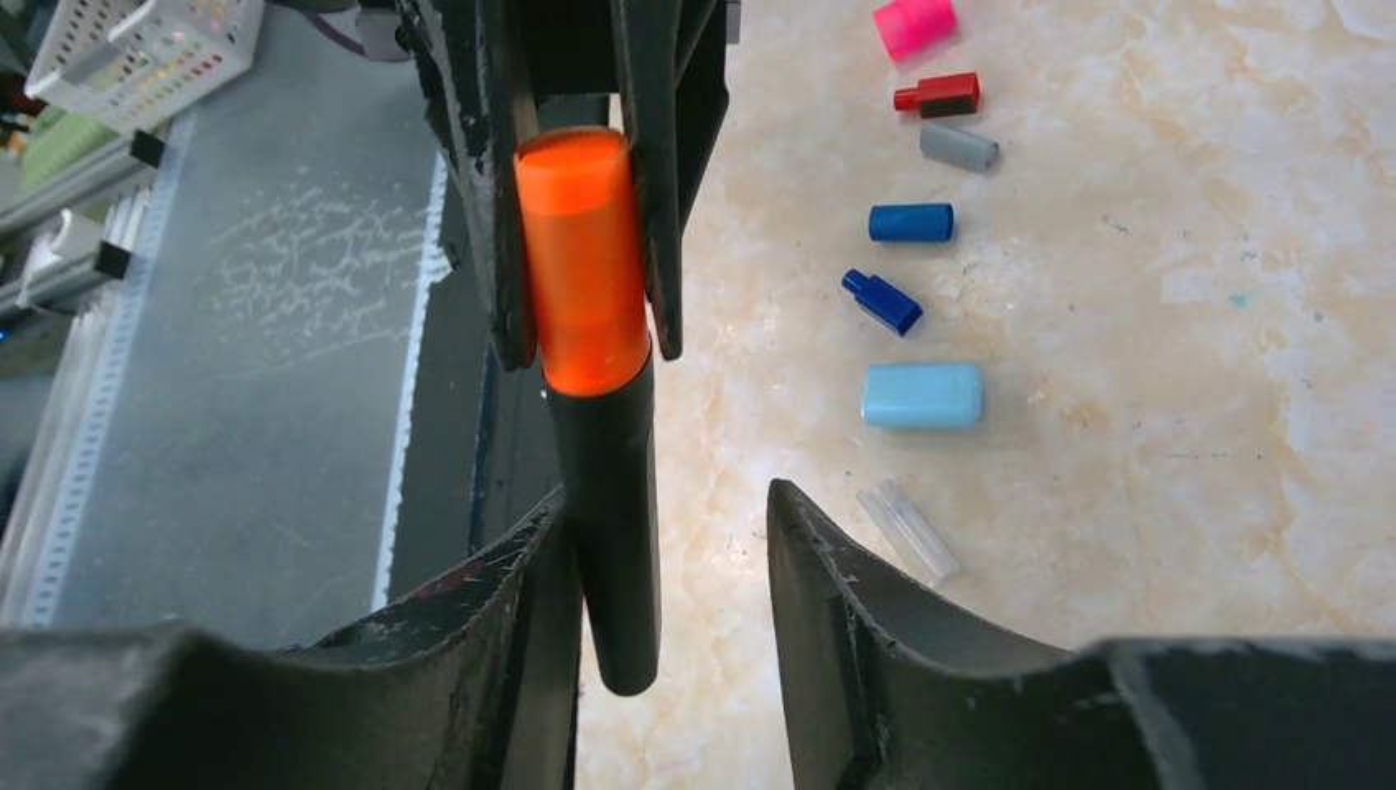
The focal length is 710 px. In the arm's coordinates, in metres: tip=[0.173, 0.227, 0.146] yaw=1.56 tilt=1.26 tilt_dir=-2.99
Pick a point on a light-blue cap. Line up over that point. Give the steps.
Light-blue cap: pixel (922, 394)
Spot straight below the gripper: (679, 498)
Error right in the picture ≈ 0.035 m
Error up in the picture ≈ 0.057 m
Picture right, in the arm's axes = (cos(yaw), sin(yaw)) = (cos(1.56), sin(1.56)) = (0.011, 1.000)
Picture up, in the arm's axes = (-sin(yaw), cos(yaw)) = (-1.000, 0.011)
Move = error right × picture right + error up × picture up = 0.035 × (0.011, 1.000) + 0.057 × (-1.000, 0.011) = (-0.057, 0.036) m
Target = tip + move = (0.173, 0.227) + (-0.057, 0.036) = (0.116, 0.263) m
Distance to move = √((-0.057)² + 0.036²) = 0.067 m
Lined up before moving (within 0.02 m)? 0.067 ≥ 0.02, so no
